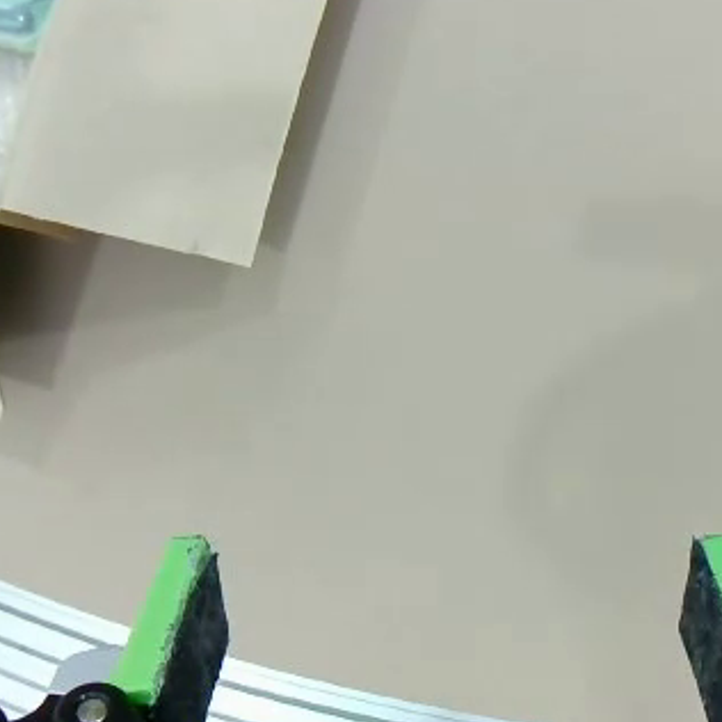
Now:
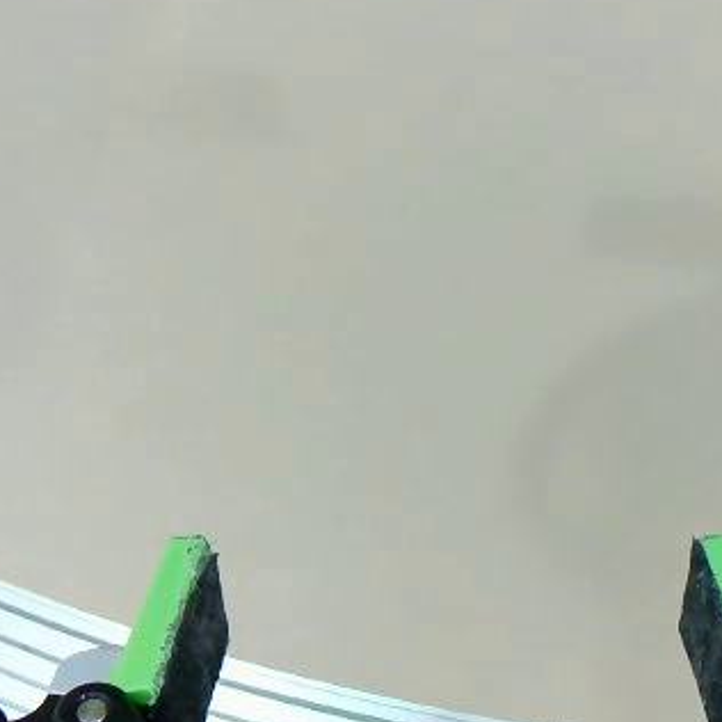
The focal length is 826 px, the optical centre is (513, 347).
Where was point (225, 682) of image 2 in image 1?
[223, 682]
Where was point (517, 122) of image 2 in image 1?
[516, 123]
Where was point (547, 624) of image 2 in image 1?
[546, 624]
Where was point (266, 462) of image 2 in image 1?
[265, 463]
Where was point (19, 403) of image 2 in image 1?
[18, 404]
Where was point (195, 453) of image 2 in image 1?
[194, 454]
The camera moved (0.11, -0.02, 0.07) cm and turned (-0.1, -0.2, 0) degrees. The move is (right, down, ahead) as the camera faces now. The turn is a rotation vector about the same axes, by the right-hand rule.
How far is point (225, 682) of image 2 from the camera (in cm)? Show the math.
Match in image 1: (223, 682)
Lens distortion: too large to triangulate
Depth by eye ≈ 55.9 cm
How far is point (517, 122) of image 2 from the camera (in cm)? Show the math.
Match in image 1: (516, 123)
Lens distortion: small
With the camera's turn undone = (516, 123) rotated by (0.1, 0.2, 0) degrees = (519, 121)
Disparity in x = 519 - 517 = 2 px, too small to triangulate
Depth by eye ≈ 42.4 cm
